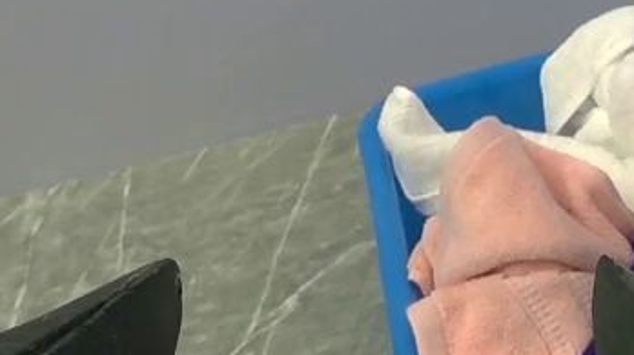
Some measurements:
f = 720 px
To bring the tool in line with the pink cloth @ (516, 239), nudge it right.
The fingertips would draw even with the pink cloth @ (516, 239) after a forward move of twelve centimetres.
